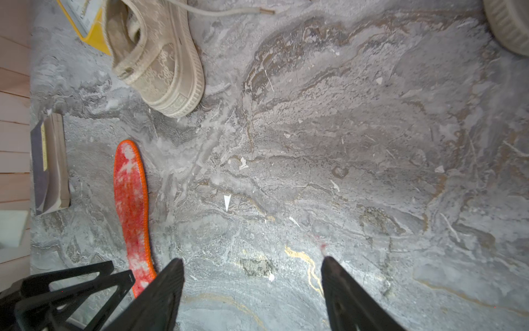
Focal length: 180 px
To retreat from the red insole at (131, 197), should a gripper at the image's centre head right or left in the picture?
right
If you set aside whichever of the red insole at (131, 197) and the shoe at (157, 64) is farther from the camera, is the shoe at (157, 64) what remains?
yes
